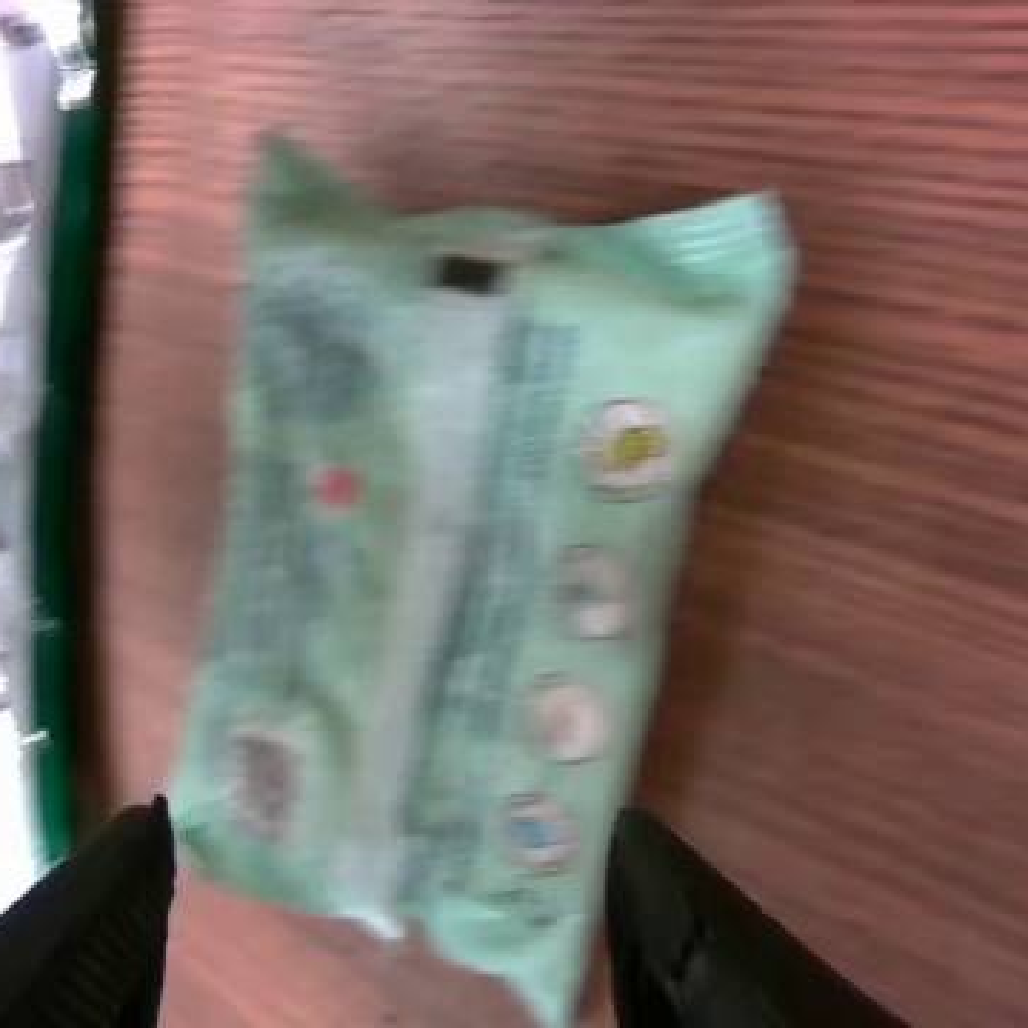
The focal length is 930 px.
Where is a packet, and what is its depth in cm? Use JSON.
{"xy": [501, 358], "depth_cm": 12.1}
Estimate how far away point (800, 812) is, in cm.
13.0
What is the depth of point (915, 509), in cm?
11.7
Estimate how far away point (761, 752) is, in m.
0.132
